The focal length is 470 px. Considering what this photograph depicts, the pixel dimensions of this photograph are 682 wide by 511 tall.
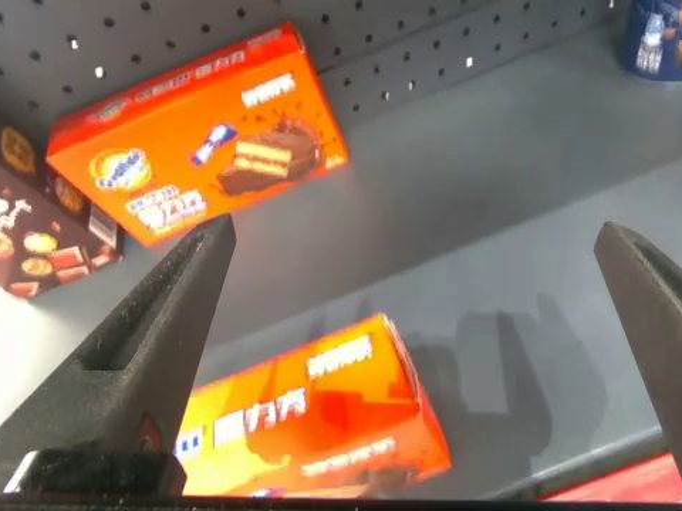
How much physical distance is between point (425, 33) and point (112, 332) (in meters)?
0.335

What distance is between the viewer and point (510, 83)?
369mm

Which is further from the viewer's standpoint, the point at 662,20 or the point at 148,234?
the point at 148,234

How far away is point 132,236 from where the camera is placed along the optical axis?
393mm

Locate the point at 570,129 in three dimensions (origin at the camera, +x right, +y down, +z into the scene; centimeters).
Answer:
(16.7, -9.1, 32.7)

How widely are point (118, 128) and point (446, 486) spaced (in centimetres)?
28.0

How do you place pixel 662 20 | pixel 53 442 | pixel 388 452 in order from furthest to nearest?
pixel 662 20, pixel 388 452, pixel 53 442

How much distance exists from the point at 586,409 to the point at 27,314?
397 mm

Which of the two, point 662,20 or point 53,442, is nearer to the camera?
point 53,442

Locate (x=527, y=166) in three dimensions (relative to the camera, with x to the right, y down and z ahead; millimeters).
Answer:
(132, -63, 320)

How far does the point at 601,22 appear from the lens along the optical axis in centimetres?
37.3

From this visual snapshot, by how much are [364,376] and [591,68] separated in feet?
1.085

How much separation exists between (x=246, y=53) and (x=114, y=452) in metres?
0.283

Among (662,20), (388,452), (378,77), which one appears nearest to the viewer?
(388,452)

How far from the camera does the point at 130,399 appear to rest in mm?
76

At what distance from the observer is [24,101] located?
31.6 centimetres

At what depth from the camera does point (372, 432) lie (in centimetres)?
15.4

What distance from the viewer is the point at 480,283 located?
0.283 m

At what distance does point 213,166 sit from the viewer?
1.115ft

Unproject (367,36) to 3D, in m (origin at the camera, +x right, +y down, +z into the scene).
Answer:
(0.020, -0.161, 0.343)

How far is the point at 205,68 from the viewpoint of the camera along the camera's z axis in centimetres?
30.8

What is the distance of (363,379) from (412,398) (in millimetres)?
18
